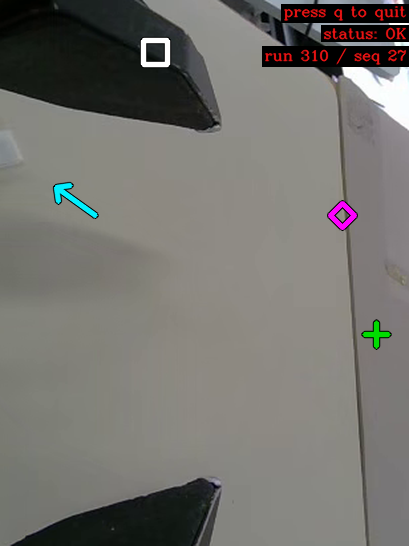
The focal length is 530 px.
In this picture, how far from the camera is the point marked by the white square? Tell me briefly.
Estimated at 69 millimeters.

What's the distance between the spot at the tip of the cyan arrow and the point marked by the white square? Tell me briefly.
Approximately 95 millimeters.

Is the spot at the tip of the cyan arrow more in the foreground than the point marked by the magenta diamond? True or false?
True.

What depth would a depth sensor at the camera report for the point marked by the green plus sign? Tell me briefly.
The point marked by the green plus sign sits about 254 millimeters away.

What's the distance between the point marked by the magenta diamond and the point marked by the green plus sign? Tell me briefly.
61 millimeters or so.

